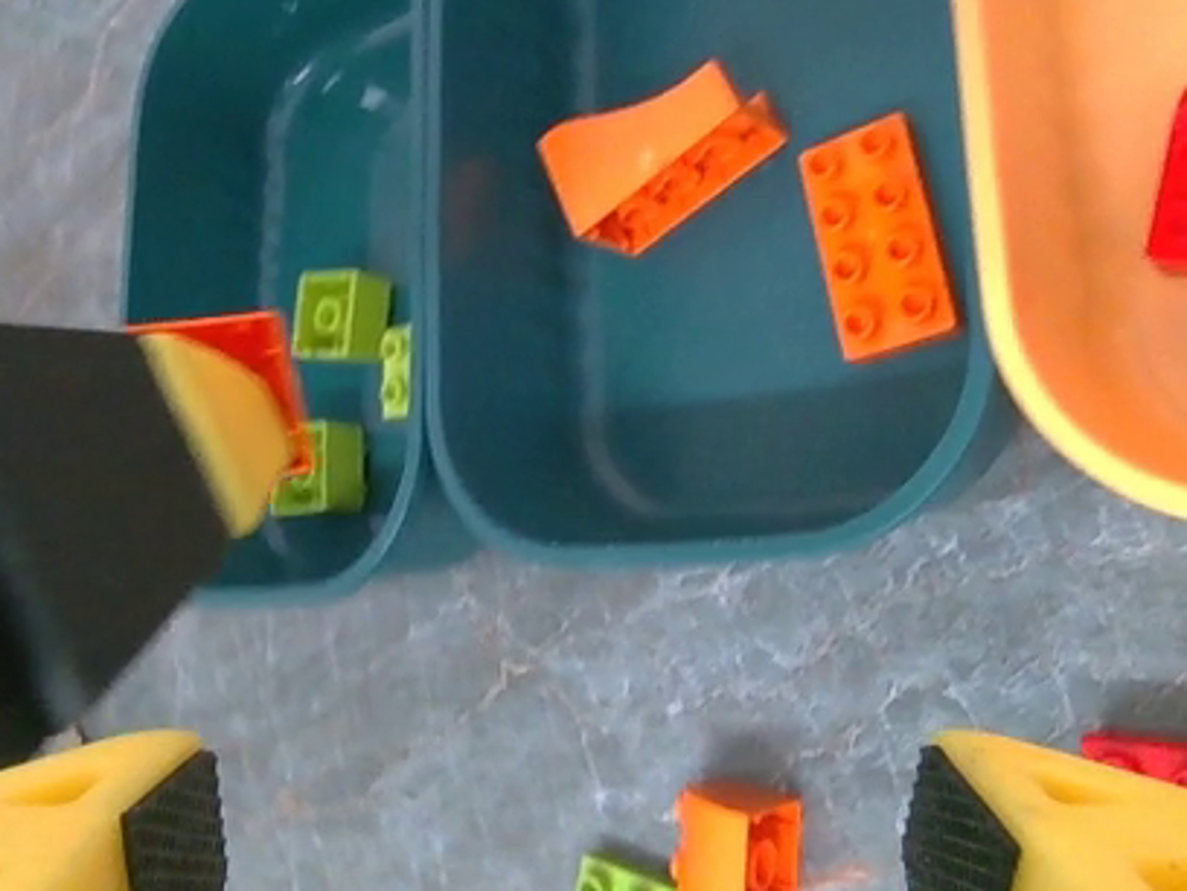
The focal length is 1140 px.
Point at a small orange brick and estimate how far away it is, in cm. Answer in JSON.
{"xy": [868, 196], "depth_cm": 31.7}
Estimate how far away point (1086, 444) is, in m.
0.22
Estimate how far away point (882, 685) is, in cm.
30.5
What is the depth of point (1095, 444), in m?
0.22
